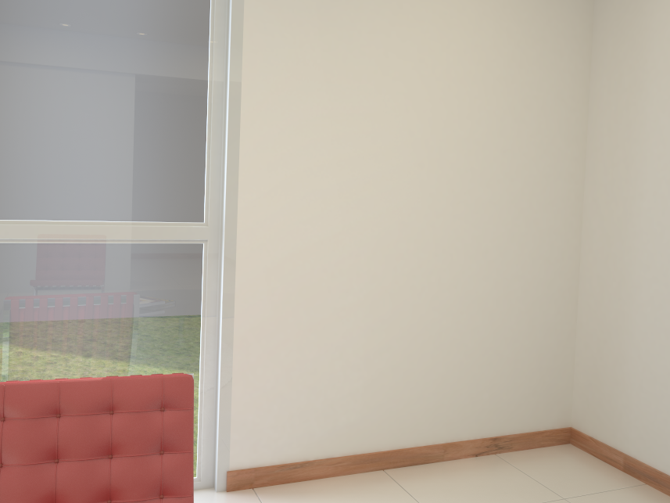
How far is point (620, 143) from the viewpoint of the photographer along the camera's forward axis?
3733 mm

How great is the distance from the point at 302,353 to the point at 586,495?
5.14 ft

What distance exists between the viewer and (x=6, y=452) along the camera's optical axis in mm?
2206

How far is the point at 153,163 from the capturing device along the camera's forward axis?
3.15 m

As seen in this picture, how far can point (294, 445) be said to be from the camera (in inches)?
137

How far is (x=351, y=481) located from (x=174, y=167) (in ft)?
5.81

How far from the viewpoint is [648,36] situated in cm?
353

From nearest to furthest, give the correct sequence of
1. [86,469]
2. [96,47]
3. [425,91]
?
[86,469] < [96,47] < [425,91]

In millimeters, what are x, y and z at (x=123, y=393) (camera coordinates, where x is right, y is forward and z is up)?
(-695, 2325, -467)

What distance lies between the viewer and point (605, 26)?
12.5 ft

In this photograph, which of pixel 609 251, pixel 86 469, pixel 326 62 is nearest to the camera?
pixel 86 469

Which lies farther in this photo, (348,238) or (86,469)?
(348,238)

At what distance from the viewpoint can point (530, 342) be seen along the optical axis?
3965 mm

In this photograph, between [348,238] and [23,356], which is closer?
[23,356]

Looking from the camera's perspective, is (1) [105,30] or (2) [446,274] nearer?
(1) [105,30]

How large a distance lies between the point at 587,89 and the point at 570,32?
1.12ft

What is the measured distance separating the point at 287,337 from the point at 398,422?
2.60 feet

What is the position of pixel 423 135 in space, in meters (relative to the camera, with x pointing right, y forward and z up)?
(0.46, 3.57, 0.60)

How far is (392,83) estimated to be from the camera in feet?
11.4

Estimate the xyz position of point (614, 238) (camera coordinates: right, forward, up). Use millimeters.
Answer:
(1543, 3783, 73)

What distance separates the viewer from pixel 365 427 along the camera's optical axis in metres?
3.62

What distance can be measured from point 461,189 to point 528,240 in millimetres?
530

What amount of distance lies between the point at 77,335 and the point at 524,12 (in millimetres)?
2826
